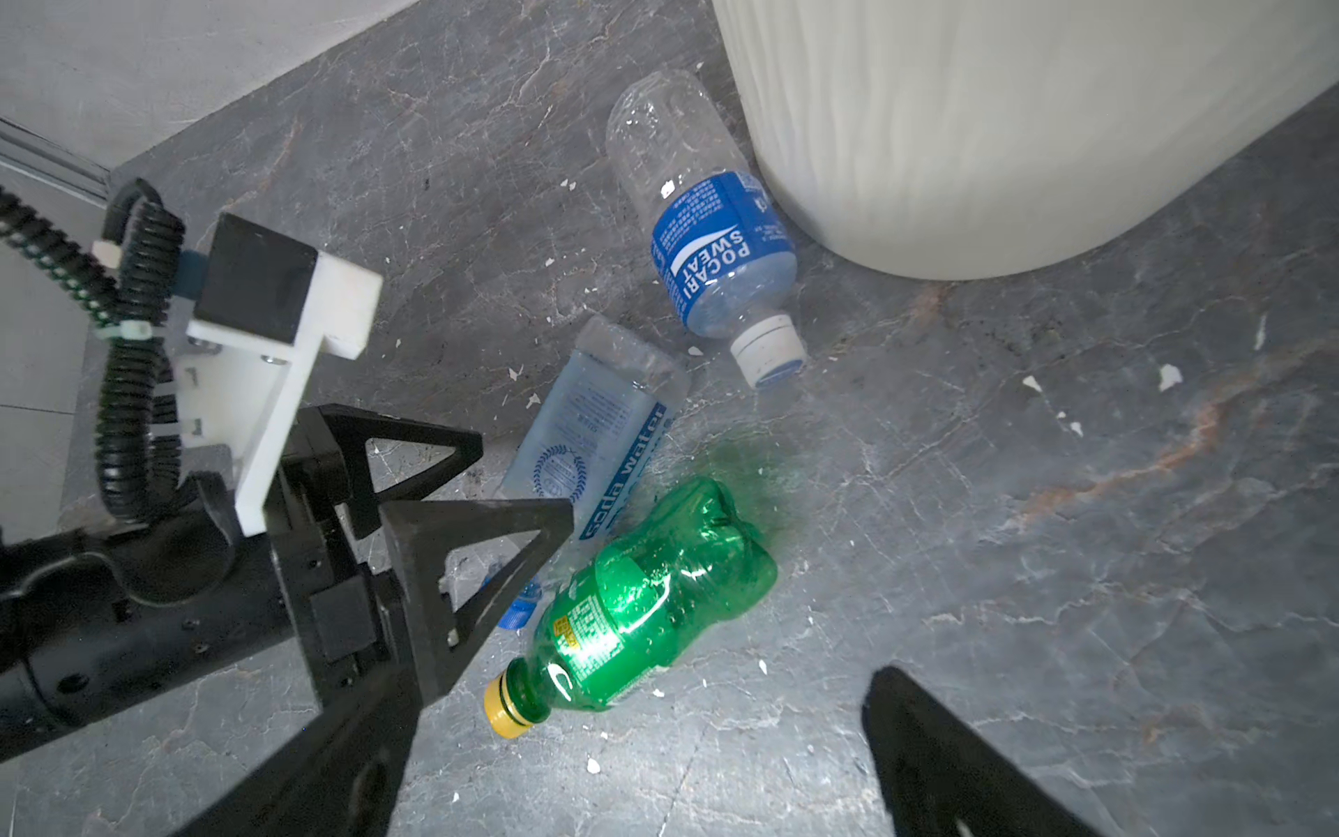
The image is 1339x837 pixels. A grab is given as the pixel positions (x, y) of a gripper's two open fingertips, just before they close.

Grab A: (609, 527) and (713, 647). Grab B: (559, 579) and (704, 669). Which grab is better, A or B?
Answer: B

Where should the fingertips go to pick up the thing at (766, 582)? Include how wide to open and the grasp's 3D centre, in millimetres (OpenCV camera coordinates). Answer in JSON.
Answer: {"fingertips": [[556, 590], [720, 648]], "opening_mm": 90, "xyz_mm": [-4, 92, 234]}

